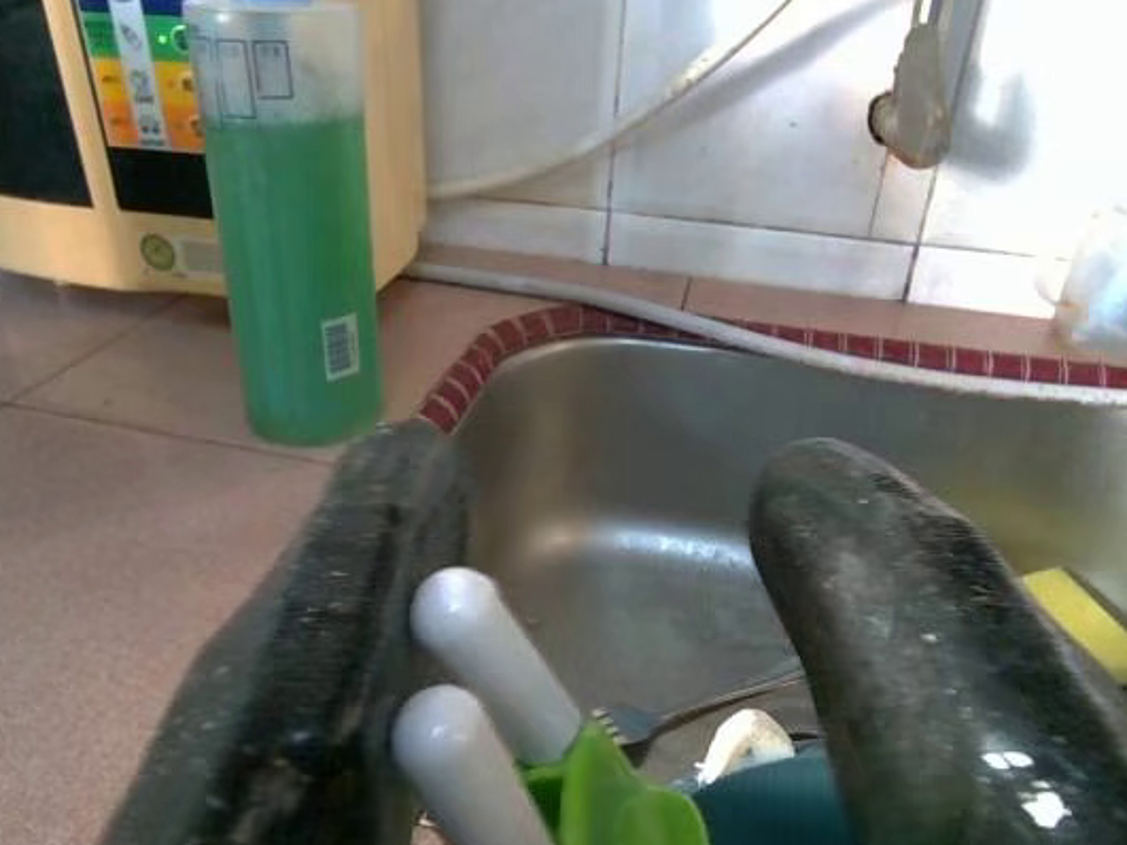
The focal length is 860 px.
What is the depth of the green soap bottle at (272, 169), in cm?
31.1
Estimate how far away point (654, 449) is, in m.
0.513
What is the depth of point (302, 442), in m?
0.361
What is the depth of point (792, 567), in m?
0.084
